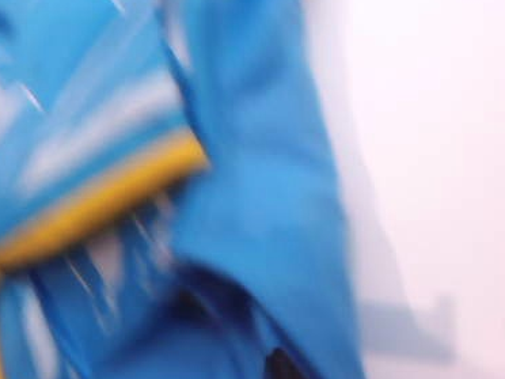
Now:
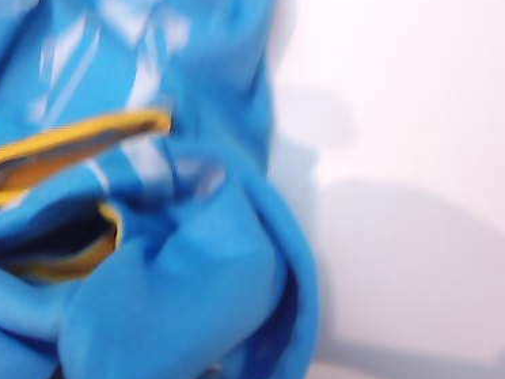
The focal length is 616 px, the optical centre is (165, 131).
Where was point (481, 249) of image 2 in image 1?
out of view
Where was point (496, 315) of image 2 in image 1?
out of view
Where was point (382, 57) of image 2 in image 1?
out of view
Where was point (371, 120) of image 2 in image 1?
out of view
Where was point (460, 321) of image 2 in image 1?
out of view
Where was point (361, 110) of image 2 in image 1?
out of view
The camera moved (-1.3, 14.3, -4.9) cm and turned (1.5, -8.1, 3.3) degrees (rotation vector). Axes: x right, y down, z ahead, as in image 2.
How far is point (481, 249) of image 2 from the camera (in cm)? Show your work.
Match in image 1: out of view, so can't triangulate
Estimated depth ≈ 21.2 cm
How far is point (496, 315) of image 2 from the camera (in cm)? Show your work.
Match in image 1: out of view, so can't triangulate
Estimated depth ≈ 20.6 cm
